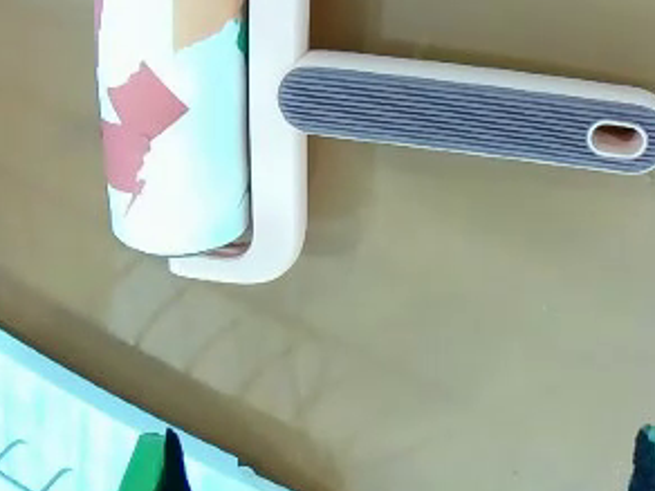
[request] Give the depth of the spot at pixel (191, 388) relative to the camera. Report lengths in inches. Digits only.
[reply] 14.1
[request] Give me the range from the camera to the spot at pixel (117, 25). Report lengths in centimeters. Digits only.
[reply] 21.1
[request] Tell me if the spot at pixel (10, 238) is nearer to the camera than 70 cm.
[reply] Yep
